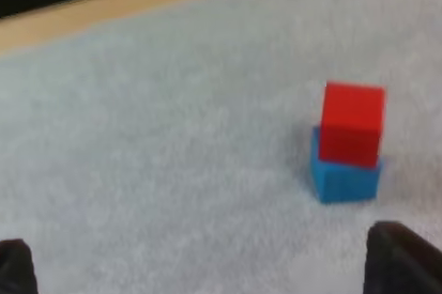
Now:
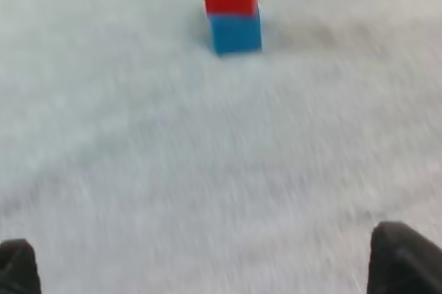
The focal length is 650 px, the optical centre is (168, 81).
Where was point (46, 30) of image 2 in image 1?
[115, 137]
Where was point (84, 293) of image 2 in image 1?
out of view
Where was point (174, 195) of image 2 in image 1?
out of view
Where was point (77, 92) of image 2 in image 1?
[156, 238]
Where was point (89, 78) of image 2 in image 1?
[169, 218]
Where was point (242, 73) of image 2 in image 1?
[354, 231]
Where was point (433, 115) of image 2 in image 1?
out of view
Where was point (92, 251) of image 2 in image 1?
out of view
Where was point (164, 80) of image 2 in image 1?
[260, 232]
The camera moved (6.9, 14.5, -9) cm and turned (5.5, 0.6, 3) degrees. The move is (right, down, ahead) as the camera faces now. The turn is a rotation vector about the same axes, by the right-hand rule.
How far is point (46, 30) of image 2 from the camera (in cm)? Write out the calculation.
Match in image 1: (115, 137)
Lens distortion: small
Without the rotation = (115, 137) rotated by (-5.5, -0.6, -3) degrees = (112, 204)
Shift in y = 204 - 30 = 174 px
Pixels from centre = 204 - 81 = 123 px
Depth = (focal length * move down - pixels from centre * move ahead) / shift = (650 * 14.5 - 123 * (-9)) / 174 = (9425 - (-1107)) / 174 = 10532 / 174 = 60.5 cm
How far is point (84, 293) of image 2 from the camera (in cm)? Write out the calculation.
Match in image 1: out of view, so can't triangulate
Depth by eye ~ 39.3 cm
